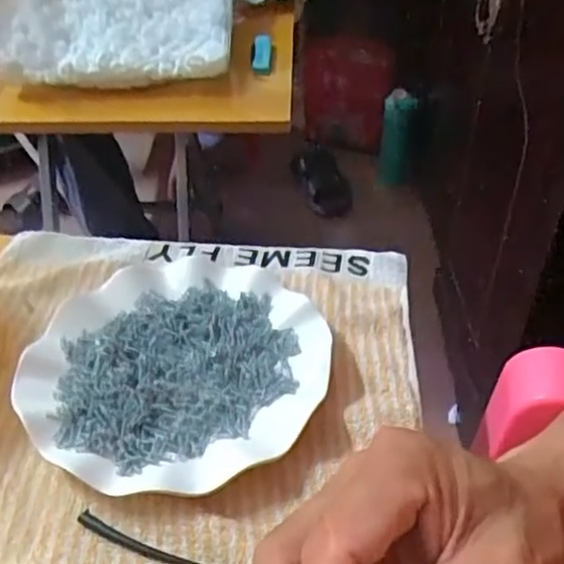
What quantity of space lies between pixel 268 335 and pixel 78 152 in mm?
788

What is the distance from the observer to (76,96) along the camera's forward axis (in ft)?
2.409

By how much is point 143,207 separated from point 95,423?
3.090ft

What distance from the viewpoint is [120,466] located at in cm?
34.3

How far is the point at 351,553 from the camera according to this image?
19.6 centimetres

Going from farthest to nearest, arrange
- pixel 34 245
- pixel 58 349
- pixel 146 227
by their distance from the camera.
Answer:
pixel 146 227
pixel 34 245
pixel 58 349

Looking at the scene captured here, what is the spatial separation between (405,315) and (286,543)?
0.271m

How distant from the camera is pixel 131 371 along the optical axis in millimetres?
393

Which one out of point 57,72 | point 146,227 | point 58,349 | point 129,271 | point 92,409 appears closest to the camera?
point 92,409

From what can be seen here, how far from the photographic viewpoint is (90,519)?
1.105 feet

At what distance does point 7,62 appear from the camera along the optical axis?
2.351 feet

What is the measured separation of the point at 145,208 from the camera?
126.4cm

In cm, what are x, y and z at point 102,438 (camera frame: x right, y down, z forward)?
(-10.0, 8.7, 35.5)

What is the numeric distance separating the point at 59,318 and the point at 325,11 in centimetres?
86.6

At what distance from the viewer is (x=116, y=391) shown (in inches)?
14.96

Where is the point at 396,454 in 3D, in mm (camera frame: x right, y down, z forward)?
(39, 59, 218)

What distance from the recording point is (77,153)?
1087 mm

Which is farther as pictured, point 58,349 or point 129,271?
point 129,271

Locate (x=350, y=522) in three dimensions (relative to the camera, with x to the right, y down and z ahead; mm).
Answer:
(22, 76, 200)

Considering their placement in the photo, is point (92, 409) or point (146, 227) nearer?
point (92, 409)

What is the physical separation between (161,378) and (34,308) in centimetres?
13.2

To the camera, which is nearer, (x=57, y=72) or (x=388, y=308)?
(x=388, y=308)

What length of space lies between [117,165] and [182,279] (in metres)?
0.770
